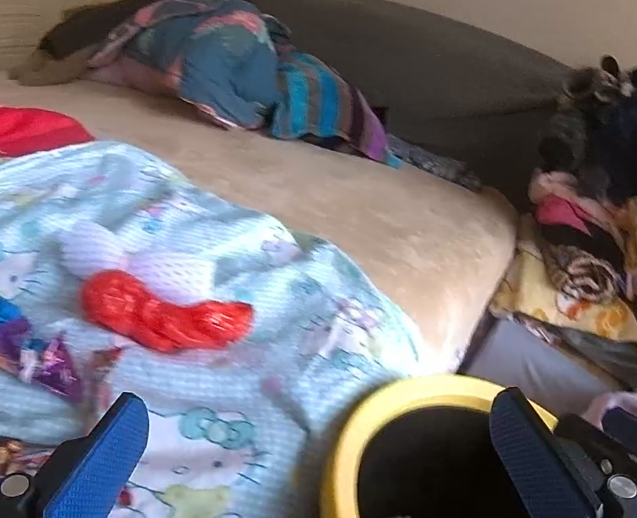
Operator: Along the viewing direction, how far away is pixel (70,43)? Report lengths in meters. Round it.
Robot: The depth is 1.22 meters.
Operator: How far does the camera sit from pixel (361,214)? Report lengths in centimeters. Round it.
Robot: That's 78 centimeters.
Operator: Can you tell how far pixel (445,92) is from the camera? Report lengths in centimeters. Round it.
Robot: 150 centimeters or so.
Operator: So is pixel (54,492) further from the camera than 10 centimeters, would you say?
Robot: no
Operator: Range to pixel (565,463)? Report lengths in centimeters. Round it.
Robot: It's 7 centimeters away.
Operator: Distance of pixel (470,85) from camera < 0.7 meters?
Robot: no
